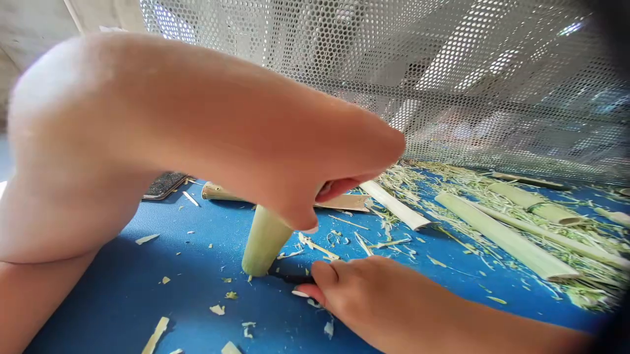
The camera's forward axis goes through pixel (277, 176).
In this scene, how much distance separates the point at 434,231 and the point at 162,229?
41.6cm

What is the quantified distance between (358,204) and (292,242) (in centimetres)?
16.0

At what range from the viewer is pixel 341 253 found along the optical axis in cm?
19.9

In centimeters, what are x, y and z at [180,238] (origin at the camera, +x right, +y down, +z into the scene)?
(-11.9, 10.2, 19.3)

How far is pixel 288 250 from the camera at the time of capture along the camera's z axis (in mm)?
193

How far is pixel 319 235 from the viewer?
22.2cm

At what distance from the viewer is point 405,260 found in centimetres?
20.3

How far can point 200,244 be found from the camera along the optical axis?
0.617ft

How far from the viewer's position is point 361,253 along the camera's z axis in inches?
7.97

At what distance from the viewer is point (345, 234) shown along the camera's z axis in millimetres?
229

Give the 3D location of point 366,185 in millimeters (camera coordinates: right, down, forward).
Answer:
(195, 26, 340)

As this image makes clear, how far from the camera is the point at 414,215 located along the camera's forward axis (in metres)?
0.252

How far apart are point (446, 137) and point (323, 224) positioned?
26.29 inches

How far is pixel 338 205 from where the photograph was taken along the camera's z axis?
283 millimetres

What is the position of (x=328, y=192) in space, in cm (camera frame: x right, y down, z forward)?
(3.3, 1.4, 10.1)
